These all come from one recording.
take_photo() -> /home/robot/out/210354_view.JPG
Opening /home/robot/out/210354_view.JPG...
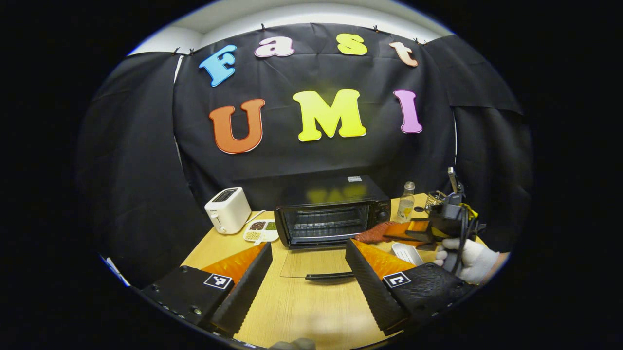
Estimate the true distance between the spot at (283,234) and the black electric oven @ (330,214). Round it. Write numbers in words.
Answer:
twenty-one centimetres
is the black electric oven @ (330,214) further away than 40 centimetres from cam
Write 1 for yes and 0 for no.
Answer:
1
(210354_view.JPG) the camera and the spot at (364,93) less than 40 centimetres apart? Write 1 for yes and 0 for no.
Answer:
0
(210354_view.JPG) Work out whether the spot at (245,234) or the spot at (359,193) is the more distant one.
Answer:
the spot at (245,234)
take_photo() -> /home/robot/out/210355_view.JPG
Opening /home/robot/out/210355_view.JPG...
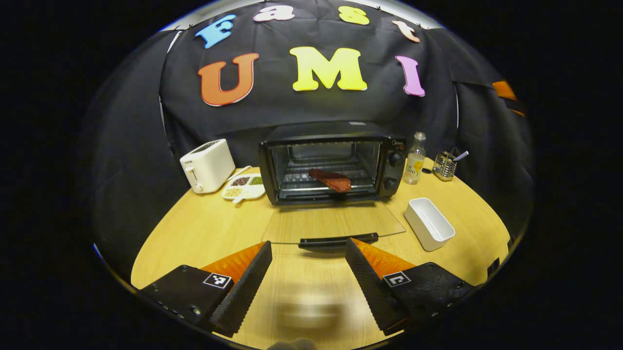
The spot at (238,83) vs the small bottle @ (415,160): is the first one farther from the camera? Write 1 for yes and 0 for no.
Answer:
1
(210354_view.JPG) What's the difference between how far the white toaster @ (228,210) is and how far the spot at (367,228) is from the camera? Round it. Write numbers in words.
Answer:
ten centimetres
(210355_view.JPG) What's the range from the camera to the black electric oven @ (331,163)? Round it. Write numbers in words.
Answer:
fifty centimetres
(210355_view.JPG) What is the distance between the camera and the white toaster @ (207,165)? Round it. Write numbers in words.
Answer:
forty-one centimetres
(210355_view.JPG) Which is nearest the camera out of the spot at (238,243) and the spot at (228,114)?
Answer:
the spot at (238,243)
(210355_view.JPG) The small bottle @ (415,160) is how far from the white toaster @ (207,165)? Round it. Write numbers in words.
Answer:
sixty-three centimetres
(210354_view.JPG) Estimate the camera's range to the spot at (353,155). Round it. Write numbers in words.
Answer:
seventy-two centimetres
